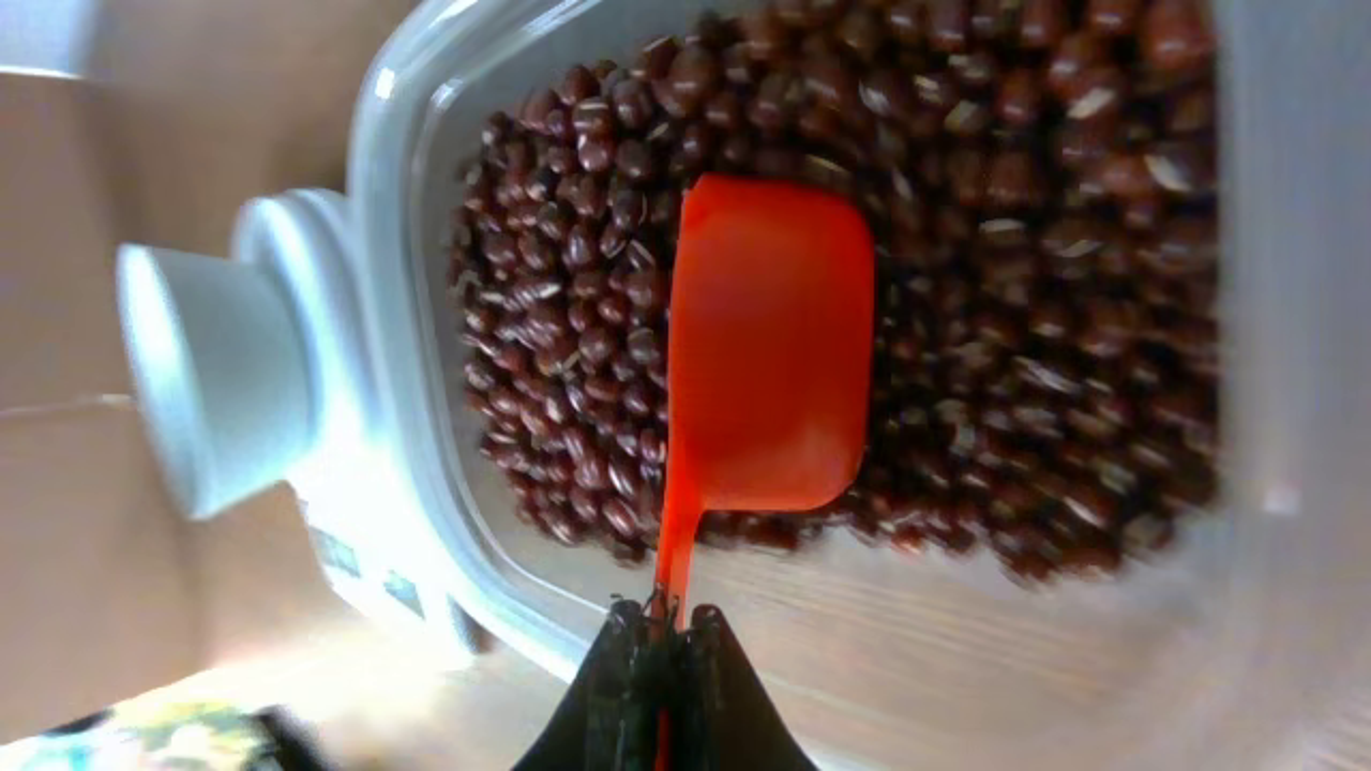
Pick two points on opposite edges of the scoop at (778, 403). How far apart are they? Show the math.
Real size: about 2.8 cm
Endpoints: (669, 397), (866, 409)
Size in the image = sqrt((866 - 669)^2 + (409 - 397)^2) = 197 px
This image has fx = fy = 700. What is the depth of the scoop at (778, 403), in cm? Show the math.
Depth = focal length * real size / size in the image = 700 * 2.8 / 197 = 9.9 cm
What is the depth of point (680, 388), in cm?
9.8
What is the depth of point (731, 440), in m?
0.10
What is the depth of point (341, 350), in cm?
27.7
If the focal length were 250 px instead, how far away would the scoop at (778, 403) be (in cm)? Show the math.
Depth = focal length * real size / size in the image = 250 * 2.8 / 197 = 3.6 cm
